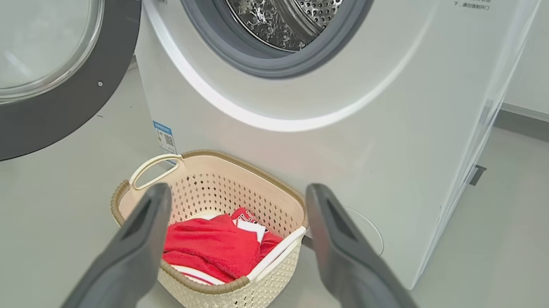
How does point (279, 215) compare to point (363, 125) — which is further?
point (279, 215)

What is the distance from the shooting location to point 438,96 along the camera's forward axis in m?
0.393

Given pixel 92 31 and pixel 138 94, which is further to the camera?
pixel 138 94

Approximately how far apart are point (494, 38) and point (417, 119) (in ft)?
0.342

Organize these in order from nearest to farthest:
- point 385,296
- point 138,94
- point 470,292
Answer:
point 385,296, point 470,292, point 138,94

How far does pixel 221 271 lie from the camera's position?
1.639ft

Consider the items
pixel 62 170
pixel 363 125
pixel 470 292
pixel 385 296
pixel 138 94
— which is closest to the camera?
pixel 385 296

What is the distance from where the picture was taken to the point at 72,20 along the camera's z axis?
18.54 inches

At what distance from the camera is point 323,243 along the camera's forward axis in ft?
0.322

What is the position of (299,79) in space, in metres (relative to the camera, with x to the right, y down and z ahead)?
(0.033, -0.103, 0.504)

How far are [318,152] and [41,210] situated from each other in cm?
61.9

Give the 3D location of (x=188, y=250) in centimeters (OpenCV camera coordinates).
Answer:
(-13.5, 15.2, 52.2)

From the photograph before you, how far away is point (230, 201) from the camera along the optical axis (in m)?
0.641

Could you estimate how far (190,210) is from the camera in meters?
0.660

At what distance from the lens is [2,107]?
17.22 inches

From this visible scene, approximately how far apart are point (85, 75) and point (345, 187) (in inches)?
16.98

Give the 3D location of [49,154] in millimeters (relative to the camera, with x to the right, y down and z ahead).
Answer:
(-622, -4, 884)

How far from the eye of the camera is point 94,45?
0.509m

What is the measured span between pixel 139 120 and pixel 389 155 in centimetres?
83.4

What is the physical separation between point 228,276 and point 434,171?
30.7 cm

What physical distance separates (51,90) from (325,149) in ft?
1.346

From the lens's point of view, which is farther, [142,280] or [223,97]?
[223,97]

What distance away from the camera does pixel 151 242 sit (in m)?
0.085
